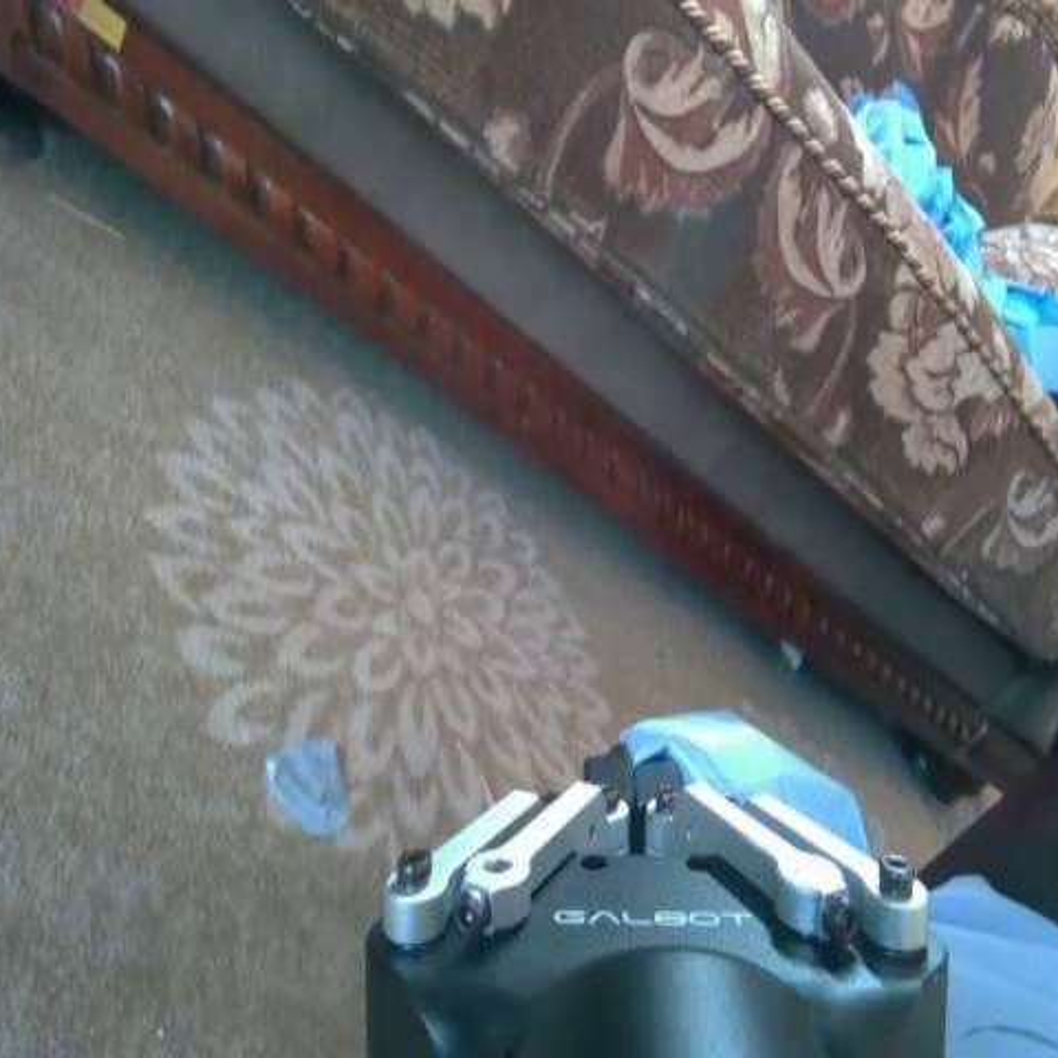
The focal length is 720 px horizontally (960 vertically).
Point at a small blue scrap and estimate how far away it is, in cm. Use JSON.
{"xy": [303, 770], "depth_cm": 47.9}
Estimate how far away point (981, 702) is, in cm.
117.2
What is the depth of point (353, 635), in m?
0.573
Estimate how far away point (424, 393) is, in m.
0.859
